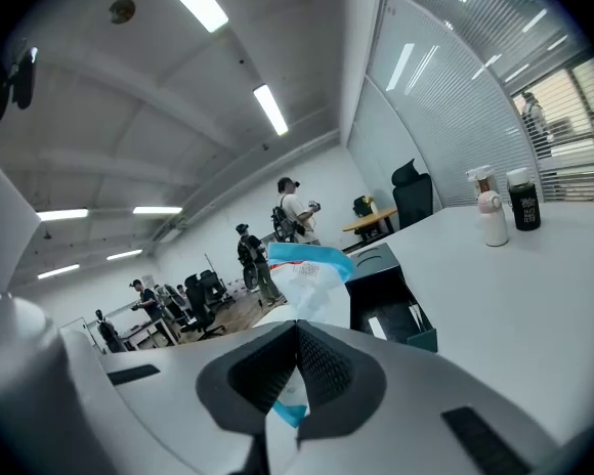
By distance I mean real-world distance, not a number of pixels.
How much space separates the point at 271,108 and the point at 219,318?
429.0cm

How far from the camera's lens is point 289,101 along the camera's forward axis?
2641 mm

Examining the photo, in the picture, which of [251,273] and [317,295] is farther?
[251,273]

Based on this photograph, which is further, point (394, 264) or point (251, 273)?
point (251, 273)

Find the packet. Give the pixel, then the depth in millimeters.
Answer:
[308,281], 124 millimeters

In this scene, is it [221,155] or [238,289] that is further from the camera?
[238,289]

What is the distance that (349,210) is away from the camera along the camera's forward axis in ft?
12.21

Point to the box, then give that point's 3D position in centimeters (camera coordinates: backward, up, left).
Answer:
[389, 294], at (-33.5, -13.8, -22.9)

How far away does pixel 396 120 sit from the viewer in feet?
4.51

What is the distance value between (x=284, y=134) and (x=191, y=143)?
7.369ft

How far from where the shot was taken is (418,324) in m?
0.20

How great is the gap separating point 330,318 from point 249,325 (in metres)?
2.38

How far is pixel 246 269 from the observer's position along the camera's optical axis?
2635 millimetres

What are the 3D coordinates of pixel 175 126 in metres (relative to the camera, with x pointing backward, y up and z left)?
(-2.074, 2.078, 2.223)

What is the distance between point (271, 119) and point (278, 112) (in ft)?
0.52

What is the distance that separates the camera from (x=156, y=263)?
200.09 inches

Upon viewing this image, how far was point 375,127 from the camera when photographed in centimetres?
188.7

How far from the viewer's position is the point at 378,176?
8.670 feet

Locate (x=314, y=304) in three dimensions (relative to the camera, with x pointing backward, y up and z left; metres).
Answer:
(-0.118, -0.054, -0.014)
